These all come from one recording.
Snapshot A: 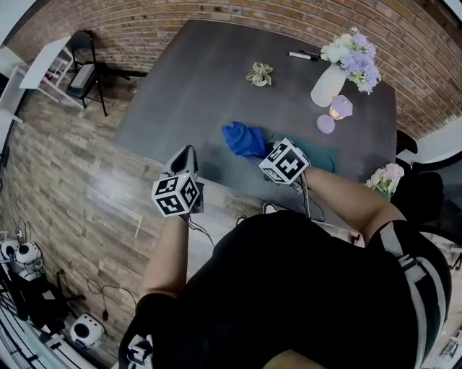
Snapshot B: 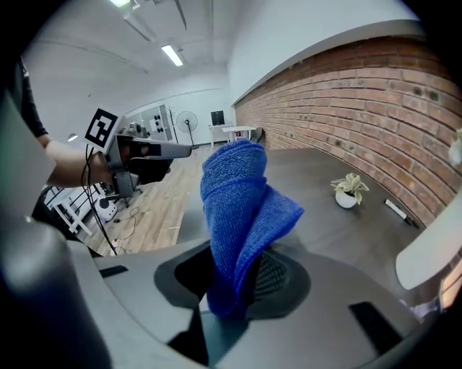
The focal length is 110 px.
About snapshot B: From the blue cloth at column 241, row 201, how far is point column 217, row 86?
Just about 4.489m.

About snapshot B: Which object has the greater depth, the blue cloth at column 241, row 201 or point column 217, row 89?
My answer is point column 217, row 89.

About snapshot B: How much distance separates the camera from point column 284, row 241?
Approximately 0.180m.

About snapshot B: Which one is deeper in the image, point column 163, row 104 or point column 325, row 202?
Point column 163, row 104 is the more distant one.

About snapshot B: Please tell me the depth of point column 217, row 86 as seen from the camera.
It's about 2.952m away.

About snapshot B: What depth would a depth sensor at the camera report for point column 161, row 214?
Around 1.291m.

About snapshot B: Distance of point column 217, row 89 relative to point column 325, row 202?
Roughly 4.423m.

